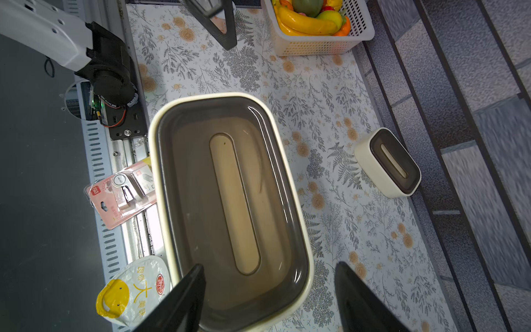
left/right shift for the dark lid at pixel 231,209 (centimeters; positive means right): -4
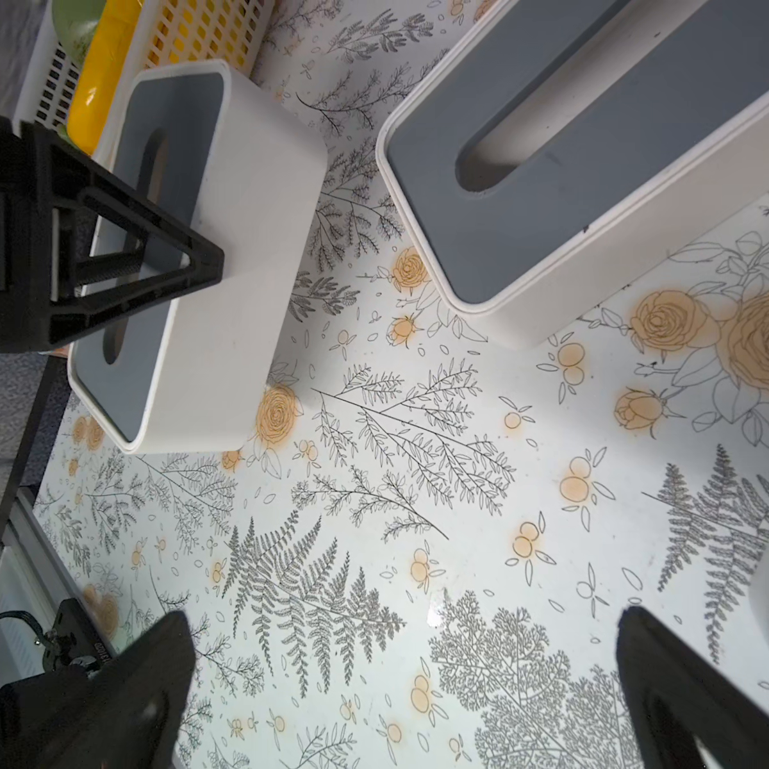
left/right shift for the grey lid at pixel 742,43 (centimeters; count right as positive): 11
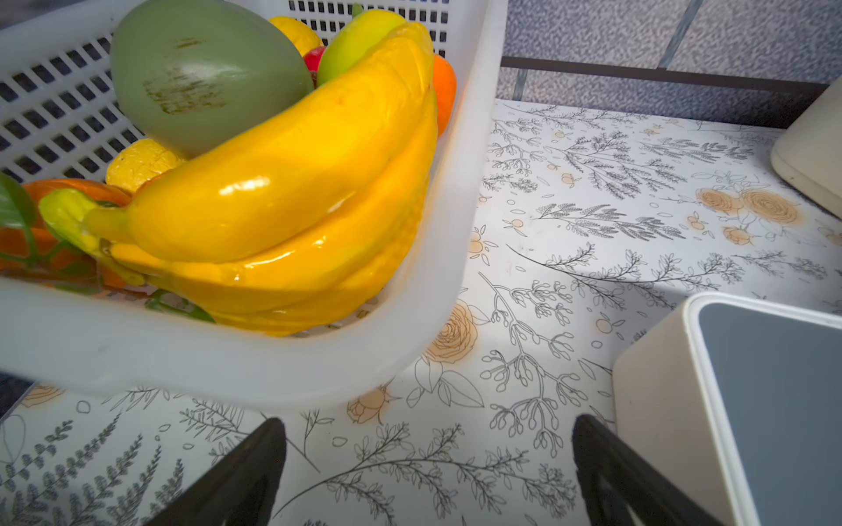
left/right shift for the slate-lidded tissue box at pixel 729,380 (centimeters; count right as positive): 11
